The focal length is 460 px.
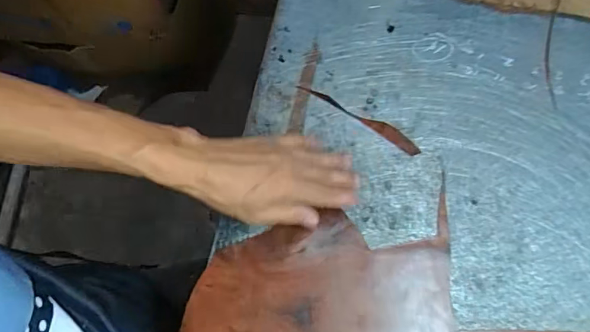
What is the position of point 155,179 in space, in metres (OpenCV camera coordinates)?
(-0.115, 0.011, 0.382)

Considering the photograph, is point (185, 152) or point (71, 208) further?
point (71, 208)

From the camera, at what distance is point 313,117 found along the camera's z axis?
1.648 ft

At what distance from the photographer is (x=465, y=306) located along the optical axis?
0.434 metres

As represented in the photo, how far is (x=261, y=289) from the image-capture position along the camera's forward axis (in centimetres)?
44.1

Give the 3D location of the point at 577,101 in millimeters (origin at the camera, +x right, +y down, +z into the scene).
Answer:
(307, -70, 502)

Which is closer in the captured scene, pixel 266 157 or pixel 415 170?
pixel 266 157

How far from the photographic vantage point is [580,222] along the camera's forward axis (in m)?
0.459

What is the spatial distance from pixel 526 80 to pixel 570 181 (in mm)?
121

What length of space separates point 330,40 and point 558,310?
0.361 meters

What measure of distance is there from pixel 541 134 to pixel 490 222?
115mm

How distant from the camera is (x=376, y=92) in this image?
512 mm

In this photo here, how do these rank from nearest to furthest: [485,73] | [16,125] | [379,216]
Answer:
[16,125] < [379,216] < [485,73]

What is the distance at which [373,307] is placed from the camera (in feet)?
1.422

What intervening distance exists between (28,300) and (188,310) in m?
0.171

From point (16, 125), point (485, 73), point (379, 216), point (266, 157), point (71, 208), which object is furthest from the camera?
point (71, 208)

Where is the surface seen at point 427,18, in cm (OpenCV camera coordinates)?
(15.4, -17.2, 53.9)

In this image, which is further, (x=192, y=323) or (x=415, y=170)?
(x=415, y=170)

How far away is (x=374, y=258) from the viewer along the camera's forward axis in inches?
17.77

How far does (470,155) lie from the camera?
0.487 meters

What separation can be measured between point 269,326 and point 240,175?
0.483 feet

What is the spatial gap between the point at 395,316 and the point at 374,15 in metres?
0.336

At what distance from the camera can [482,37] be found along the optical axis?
0.528 m
